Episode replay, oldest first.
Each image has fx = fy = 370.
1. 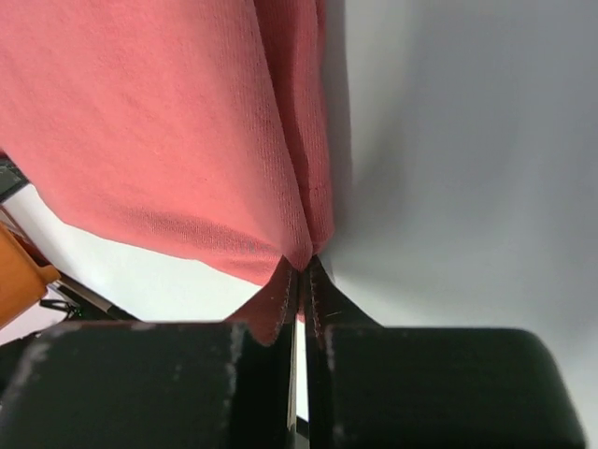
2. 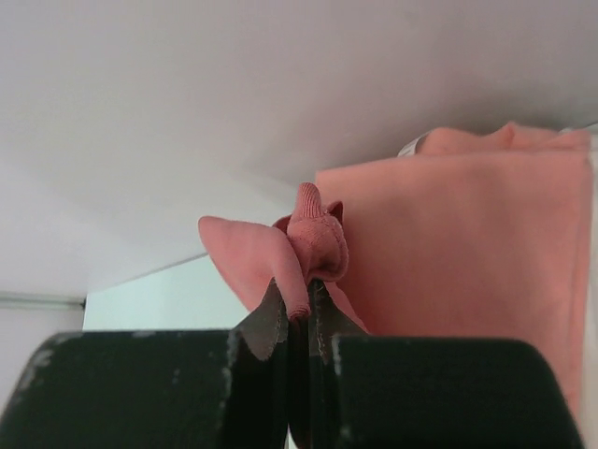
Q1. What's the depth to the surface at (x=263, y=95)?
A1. Approximately 258 mm.

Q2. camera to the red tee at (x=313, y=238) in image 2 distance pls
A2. 151 mm.

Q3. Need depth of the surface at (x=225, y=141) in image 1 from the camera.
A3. Approximately 135 mm.

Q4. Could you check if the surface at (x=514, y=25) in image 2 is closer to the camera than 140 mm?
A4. No

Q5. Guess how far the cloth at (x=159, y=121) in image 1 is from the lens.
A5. Around 159 mm.

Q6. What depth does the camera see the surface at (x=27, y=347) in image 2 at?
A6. I'd say 879 mm.

